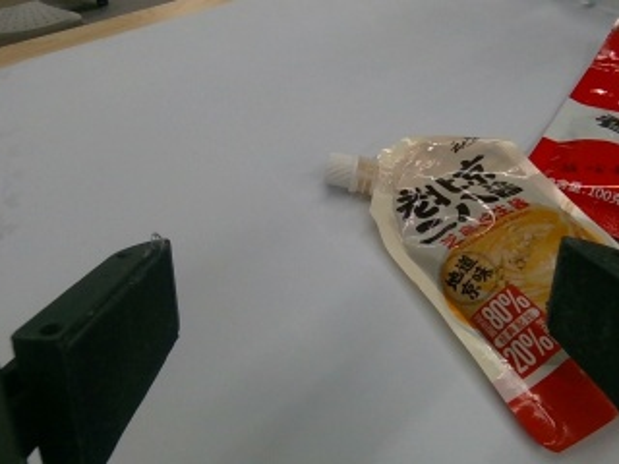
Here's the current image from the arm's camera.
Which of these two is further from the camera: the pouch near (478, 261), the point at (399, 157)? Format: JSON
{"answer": "point at (399, 157)"}
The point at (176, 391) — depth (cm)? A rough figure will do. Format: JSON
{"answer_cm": 16}
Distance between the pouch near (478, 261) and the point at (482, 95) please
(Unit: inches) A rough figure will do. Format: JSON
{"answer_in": 6}
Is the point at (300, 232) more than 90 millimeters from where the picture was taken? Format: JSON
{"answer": true}
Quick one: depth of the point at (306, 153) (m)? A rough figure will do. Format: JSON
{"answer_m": 0.25}
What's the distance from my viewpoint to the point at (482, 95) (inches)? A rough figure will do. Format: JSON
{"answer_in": 11}
